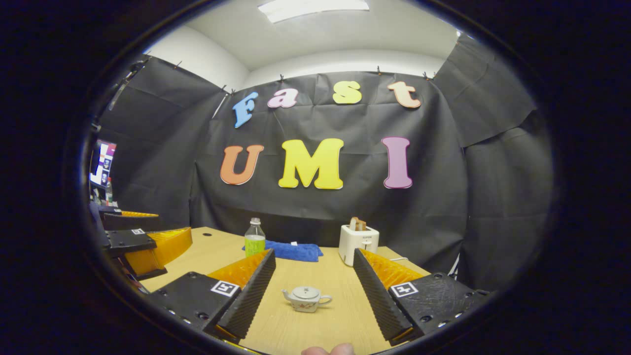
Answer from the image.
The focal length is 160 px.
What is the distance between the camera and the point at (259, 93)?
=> 112.5 cm
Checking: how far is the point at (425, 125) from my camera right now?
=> 73.3 cm
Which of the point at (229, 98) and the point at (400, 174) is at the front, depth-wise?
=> The point at (400, 174)
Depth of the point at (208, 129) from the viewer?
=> 106.5 cm
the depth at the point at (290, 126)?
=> 95.0 cm
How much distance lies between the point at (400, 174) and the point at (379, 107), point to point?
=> 52.5 cm
